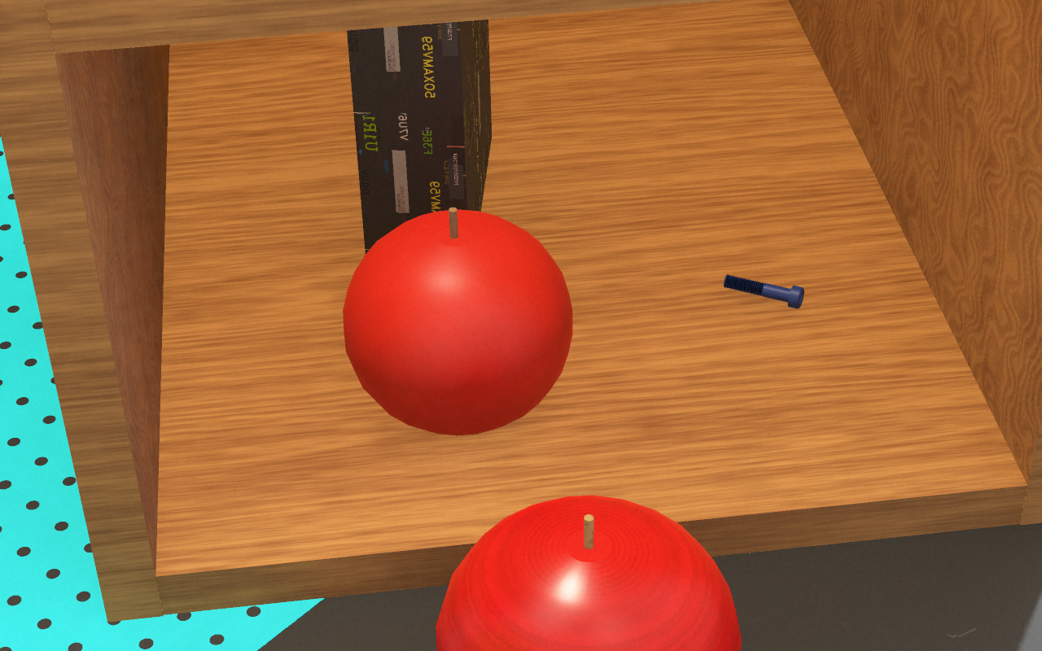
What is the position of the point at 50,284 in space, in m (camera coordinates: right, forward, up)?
(-0.124, 0.502, 0.011)

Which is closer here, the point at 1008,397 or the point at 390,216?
the point at 1008,397

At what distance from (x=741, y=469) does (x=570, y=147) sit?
0.635 ft

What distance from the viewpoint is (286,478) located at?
1.991 feet

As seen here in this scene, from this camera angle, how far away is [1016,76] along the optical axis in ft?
1.887

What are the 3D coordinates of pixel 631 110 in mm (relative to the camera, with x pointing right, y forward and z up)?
(45, 774, 87)

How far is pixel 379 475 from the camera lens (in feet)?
1.991

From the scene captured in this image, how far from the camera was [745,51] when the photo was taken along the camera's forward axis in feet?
2.652

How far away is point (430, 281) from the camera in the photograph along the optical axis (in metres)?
0.580

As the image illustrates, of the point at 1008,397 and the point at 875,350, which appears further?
the point at 875,350

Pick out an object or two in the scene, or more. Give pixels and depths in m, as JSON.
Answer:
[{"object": "bolt", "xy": [767, 290], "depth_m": 0.670}]

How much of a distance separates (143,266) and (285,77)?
0.640 ft

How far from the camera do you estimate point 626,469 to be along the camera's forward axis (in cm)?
60.7

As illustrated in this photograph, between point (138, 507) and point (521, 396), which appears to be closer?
point (138, 507)

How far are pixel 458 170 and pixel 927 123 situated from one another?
0.164 meters

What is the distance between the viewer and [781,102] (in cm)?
77.6

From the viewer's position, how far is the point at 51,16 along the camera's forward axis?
0.455 metres

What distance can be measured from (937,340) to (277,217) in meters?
0.247
